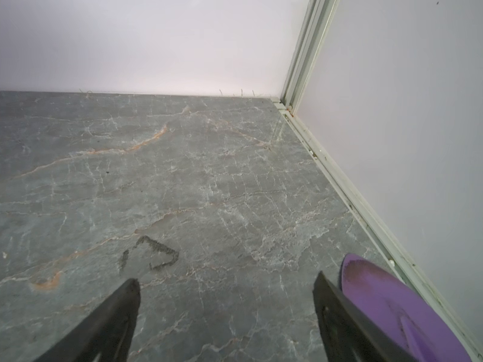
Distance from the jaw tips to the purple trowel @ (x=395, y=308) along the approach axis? 3.6 cm
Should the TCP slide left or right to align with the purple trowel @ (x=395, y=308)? right
